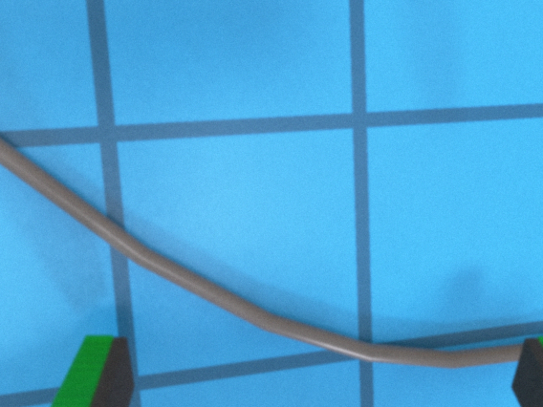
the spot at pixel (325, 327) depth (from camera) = 12.1 cm
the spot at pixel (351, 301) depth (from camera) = 12.2 cm
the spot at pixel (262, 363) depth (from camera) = 11.9 cm
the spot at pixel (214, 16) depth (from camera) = 10.8 cm
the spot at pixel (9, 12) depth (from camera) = 10.0 cm
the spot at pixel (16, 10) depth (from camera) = 10.1 cm
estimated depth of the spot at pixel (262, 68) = 11.1 cm
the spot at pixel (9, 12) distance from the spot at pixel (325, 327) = 8.5 cm
